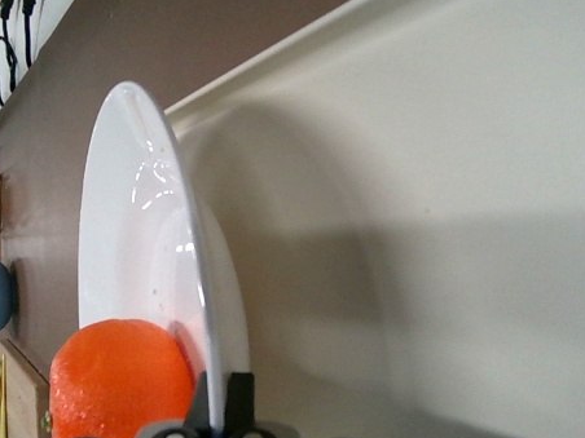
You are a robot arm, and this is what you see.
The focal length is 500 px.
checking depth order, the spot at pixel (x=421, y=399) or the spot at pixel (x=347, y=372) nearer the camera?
The spot at pixel (x=421, y=399), by the look of it.
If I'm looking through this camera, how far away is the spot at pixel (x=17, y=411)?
It's about 25.6 inches away.
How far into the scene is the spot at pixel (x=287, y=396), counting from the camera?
About 7.7 inches from the camera.
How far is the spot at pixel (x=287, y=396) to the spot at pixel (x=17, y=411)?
24.2 inches or so.
